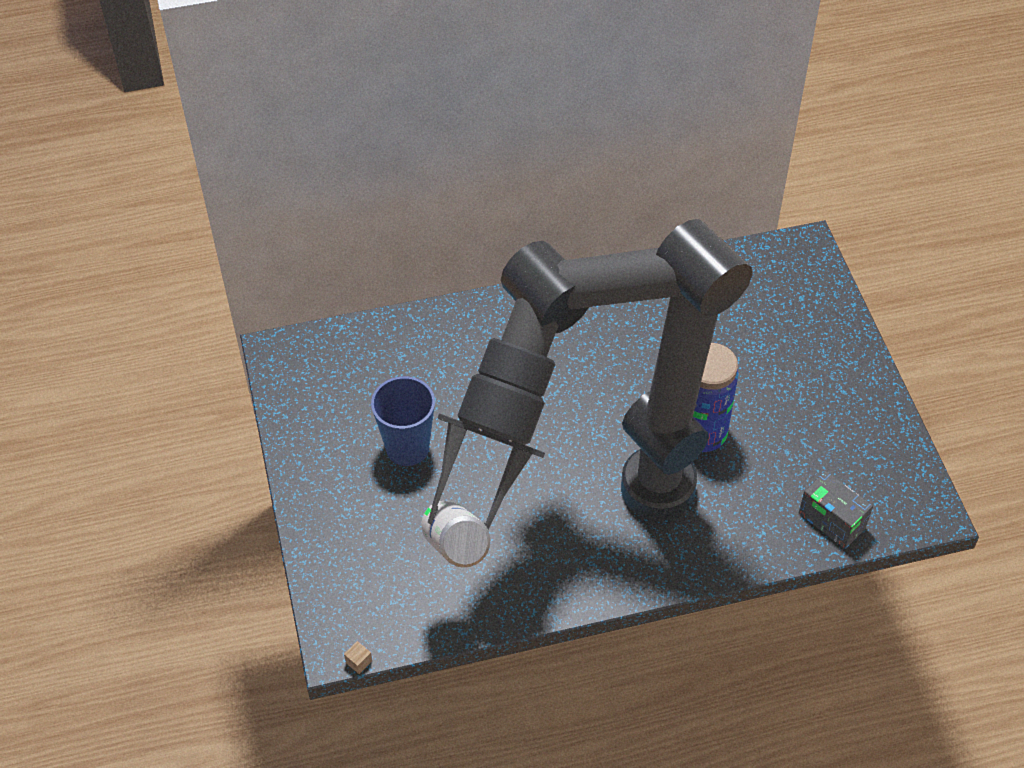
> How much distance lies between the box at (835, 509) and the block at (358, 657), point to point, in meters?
0.57 meters
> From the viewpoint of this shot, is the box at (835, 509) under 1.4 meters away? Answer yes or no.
No
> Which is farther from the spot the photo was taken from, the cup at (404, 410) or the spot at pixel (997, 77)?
The spot at pixel (997, 77)
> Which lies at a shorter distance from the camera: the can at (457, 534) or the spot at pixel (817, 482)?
The can at (457, 534)
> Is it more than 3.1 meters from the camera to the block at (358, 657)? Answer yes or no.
No
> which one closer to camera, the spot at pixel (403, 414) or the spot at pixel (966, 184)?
The spot at pixel (403, 414)
